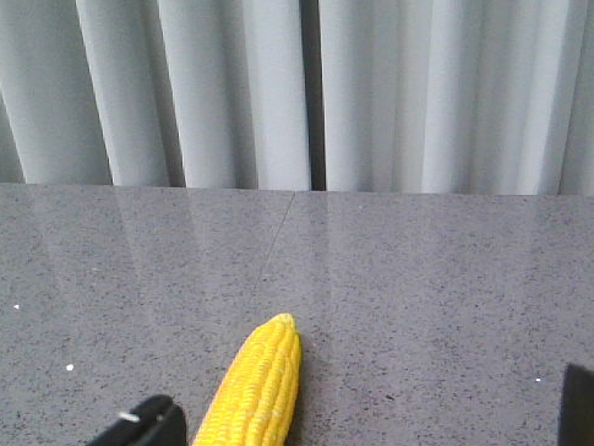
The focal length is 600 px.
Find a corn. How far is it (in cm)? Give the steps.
Position in the image: (239, 441)
Edge pixels: (206, 416), (284, 437)
Span in pixels = √((284 − 206)² + (437 − 416)²) = 81 px
Real span ≈ 4.4 cm
Distance from the camera = focal length × real span ÷ span in pixels = 600 × 4.4 ÷ 81 = 32.6 cm
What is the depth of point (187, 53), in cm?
66.7
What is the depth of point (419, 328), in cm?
48.2
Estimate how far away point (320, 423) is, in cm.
39.1
